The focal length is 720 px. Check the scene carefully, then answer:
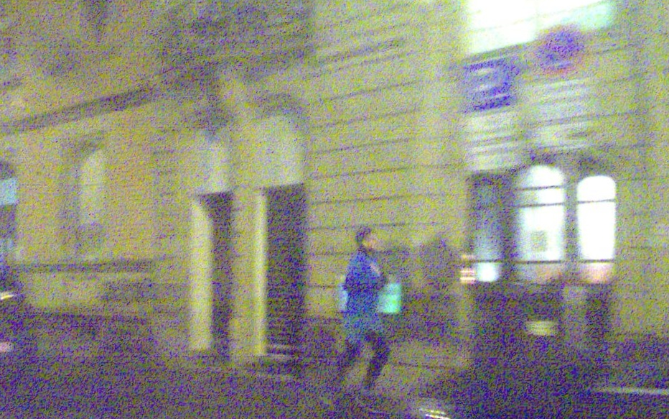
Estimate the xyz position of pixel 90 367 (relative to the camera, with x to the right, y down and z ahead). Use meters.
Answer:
(-3.69, 2.32, 10.33)

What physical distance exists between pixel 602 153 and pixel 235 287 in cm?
530

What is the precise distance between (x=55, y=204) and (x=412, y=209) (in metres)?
6.94

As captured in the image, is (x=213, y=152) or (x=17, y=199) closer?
(x=213, y=152)

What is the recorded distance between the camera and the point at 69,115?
38.9 ft

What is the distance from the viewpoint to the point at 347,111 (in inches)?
350

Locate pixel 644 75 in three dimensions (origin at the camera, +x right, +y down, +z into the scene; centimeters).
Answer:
(286, -120, 738)

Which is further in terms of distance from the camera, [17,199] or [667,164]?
[17,199]

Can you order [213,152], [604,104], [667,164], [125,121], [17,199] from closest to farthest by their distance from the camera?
[604,104] < [667,164] < [213,152] < [125,121] < [17,199]

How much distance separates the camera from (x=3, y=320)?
8119 mm

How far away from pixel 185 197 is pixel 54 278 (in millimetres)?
3370

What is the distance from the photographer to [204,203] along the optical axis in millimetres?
10824

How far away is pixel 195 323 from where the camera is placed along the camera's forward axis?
1055 centimetres

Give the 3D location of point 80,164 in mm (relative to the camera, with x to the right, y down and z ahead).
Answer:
(-4469, -776, 12160)

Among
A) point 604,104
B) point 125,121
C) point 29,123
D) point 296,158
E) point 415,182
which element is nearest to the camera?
point 604,104

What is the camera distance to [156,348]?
33.5 feet

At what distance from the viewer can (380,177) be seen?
8.57 m

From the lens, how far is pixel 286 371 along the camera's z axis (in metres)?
8.97

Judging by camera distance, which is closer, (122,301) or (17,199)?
(122,301)

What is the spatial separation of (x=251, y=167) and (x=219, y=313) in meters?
2.54

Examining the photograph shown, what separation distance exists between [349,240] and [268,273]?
3.15 meters

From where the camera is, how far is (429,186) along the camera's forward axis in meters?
8.31

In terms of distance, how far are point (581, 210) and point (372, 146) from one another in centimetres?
234
